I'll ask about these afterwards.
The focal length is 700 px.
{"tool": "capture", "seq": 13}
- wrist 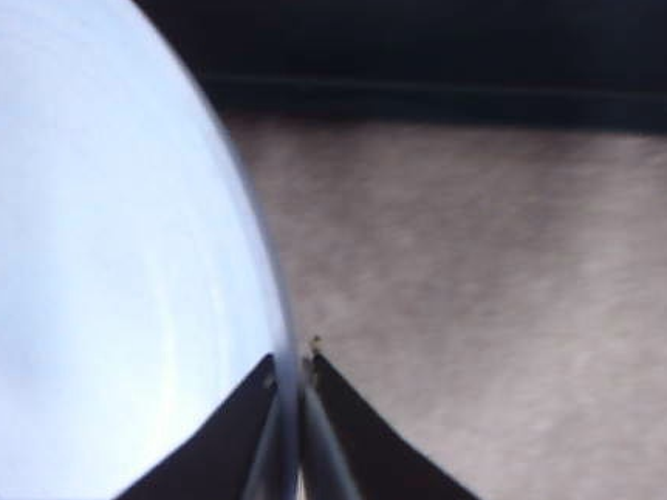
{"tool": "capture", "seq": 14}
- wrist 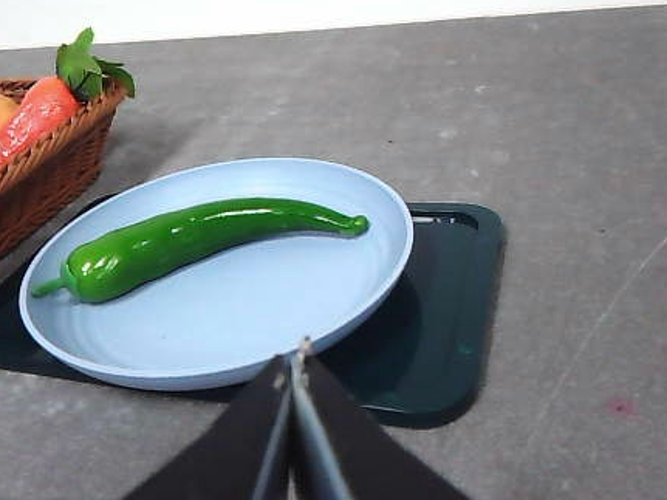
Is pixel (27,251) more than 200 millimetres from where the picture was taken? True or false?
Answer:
True.
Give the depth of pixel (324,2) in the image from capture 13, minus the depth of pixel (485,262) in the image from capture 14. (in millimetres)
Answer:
-127
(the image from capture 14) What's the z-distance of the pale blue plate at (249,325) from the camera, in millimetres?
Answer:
337
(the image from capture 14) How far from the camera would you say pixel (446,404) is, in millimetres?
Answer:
281
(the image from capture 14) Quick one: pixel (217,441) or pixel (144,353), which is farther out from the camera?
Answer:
pixel (144,353)
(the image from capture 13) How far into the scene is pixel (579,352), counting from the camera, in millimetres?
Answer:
205
